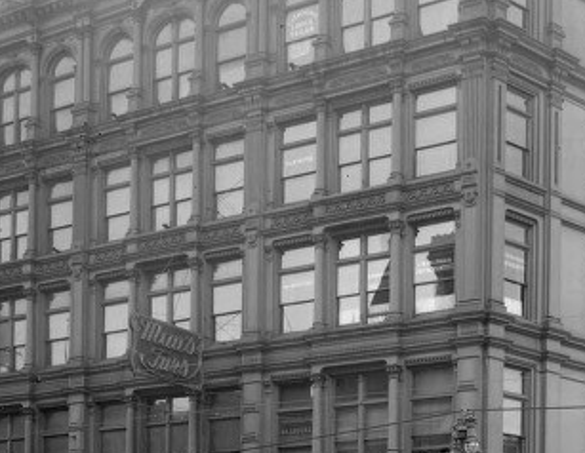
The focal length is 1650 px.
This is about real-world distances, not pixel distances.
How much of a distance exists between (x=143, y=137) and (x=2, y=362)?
328 inches

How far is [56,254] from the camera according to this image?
4637cm

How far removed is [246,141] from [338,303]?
505cm

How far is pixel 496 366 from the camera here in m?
37.7

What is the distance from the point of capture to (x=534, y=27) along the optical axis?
40.0m

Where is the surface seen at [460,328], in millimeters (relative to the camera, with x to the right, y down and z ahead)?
(3828, 2327, 37662)

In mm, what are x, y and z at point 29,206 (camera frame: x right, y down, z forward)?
(-7517, -572, 47221)

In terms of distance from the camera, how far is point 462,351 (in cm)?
3760

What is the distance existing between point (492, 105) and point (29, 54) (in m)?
15.5

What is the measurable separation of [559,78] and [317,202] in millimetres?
6633

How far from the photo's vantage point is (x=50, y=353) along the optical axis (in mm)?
46699

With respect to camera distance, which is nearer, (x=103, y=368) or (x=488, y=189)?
(x=488, y=189)

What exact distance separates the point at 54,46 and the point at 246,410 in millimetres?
12631

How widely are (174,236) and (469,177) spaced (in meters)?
9.12

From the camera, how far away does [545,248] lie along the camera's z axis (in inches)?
1559

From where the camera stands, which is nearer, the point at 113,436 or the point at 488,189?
the point at 488,189

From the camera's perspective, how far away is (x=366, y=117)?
40.4 m

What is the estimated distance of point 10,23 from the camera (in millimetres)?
47811

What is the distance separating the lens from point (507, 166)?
127 ft

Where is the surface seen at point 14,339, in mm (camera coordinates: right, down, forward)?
(-8026, 3271, 47643)
